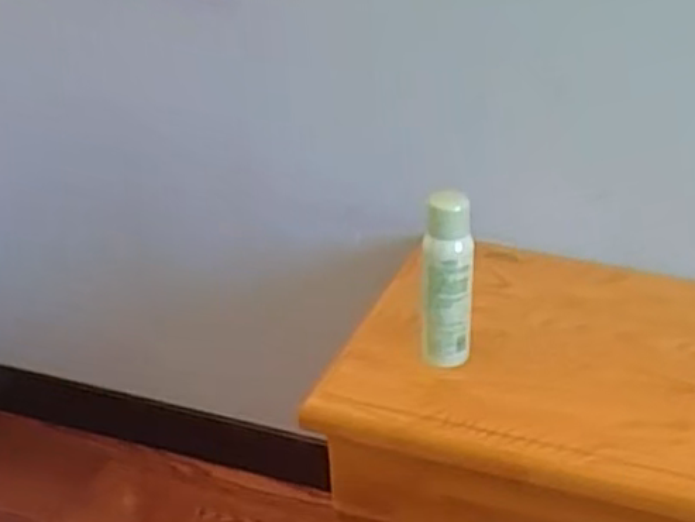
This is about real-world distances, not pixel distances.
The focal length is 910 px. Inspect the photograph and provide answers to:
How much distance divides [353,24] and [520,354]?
1.239 feet

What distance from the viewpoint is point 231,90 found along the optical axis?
3.838ft

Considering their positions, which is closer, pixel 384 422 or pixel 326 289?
pixel 384 422

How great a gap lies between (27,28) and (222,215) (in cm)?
34.1

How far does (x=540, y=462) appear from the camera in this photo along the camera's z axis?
723mm

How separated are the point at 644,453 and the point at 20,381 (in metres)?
1.024

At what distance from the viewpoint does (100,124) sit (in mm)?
1351

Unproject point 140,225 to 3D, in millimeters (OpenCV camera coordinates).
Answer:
(-305, -48, 1440)

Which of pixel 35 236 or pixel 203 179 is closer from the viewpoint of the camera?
pixel 203 179

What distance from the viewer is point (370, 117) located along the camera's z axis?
1081 millimetres

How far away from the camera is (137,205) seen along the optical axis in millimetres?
1413

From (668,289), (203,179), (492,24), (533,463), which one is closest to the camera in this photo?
(533,463)

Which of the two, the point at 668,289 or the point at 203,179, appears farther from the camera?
the point at 203,179

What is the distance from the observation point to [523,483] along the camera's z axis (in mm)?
739

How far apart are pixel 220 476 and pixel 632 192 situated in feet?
2.391

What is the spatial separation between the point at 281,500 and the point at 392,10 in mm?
721

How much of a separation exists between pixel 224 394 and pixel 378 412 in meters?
0.799

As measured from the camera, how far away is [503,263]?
37.98 inches

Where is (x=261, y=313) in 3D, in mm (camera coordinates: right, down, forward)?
(-128, 84, 1422)

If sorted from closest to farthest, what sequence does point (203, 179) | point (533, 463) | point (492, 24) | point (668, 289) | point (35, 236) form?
1. point (533, 463)
2. point (492, 24)
3. point (668, 289)
4. point (203, 179)
5. point (35, 236)

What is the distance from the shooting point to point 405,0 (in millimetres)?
877

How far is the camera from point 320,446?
1.264m

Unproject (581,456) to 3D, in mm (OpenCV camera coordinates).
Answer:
(190, 158, 713)
